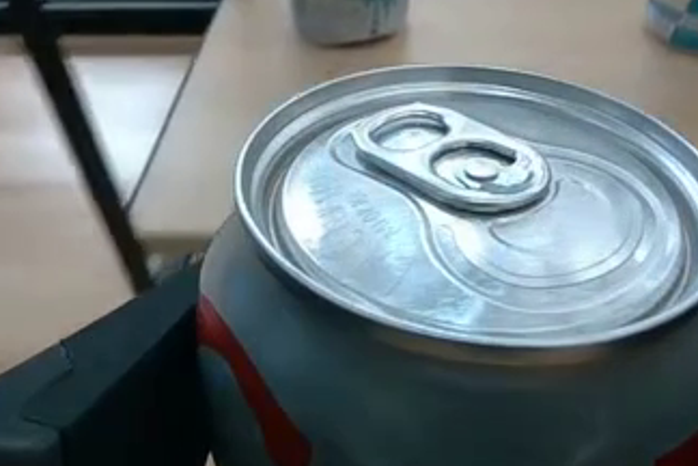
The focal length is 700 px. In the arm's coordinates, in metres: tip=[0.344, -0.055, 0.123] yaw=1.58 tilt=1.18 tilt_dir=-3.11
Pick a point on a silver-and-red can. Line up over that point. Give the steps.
Silver-and-red can: pixel (472, 305)
Going straight down, the gripper lands at: (468, 290)
Offset right in the image ≈ -0.002 m
Offset up in the image ≈ -0.029 m
Image right, in the arm's axes = (cos(yaw), sin(yaw)) = (cos(1.58), sin(1.58)) = (-0.009, 1.000)
Image up, in the arm's axes = (-sin(yaw), cos(yaw)) = (-1.000, -0.009)
Move = offset right × image right + offset up × image up = -0.002 × (-0.009, 1.000) + (-0.029) × (-1.000, -0.009) = (0.029, -0.002) m
Target = tip + move = (0.344, -0.055) + (0.029, -0.002) = (0.373, -0.057) m
Length of the move = √(0.029² + (-0.002)²) = 0.029 m
Already lined up (within 0.02 m)? 0.029 ≥ 0.02, so no
